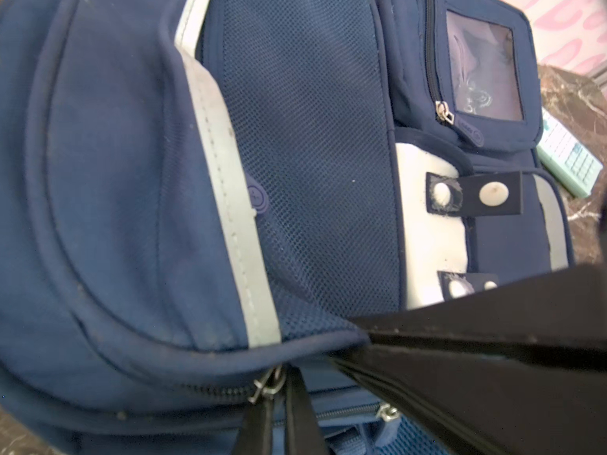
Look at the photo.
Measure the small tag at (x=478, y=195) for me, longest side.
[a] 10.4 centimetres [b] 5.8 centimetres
b
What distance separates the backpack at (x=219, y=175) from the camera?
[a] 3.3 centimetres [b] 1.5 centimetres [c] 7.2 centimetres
c
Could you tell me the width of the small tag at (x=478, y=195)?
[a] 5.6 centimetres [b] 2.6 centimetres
b
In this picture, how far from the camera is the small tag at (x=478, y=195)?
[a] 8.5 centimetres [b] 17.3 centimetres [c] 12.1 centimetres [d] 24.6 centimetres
b
